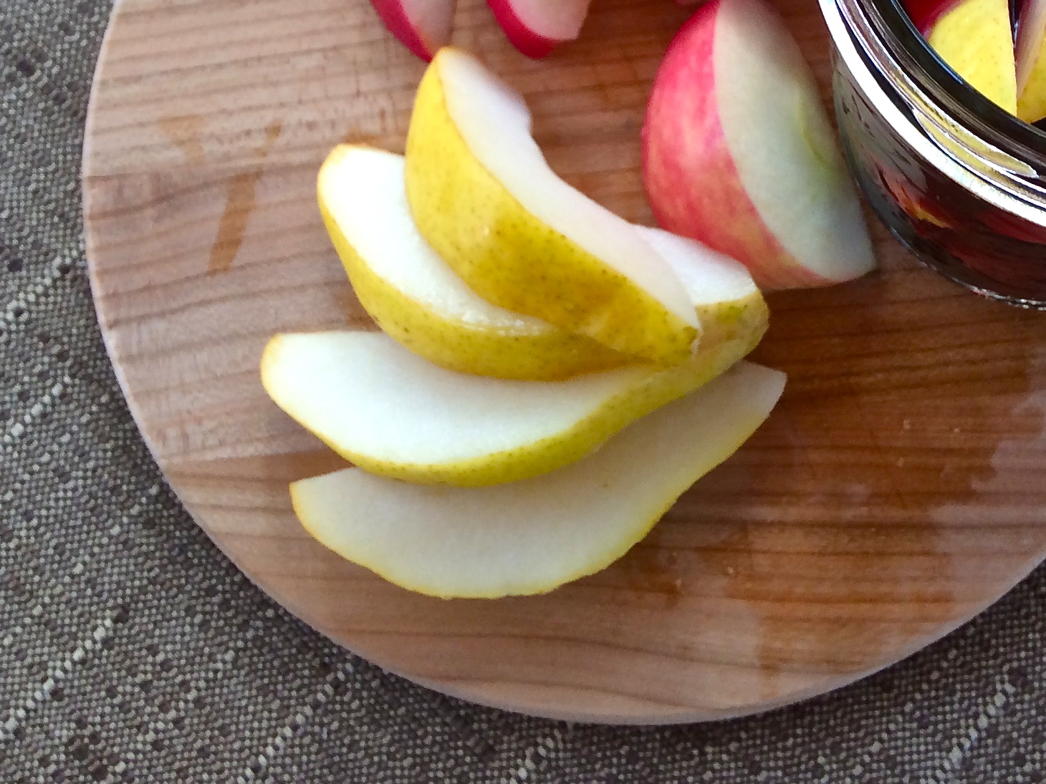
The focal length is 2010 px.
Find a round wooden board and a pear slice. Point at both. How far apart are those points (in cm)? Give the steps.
Round wooden board: at (865, 365), depth ≈ 31.0 cm
Pear slice: at (541, 504), depth ≈ 30.0 cm
Gap across the image ≈ 5.2 cm
Depth gap = 31.0 - 30.0 = 1.0 cm
Total distance = √(gap across the image² + depth gap²) = √(5.2² + 1.0²) = 5.3 cm
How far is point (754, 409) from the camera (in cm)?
30.1
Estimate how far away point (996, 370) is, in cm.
31.0
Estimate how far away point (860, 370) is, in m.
0.310
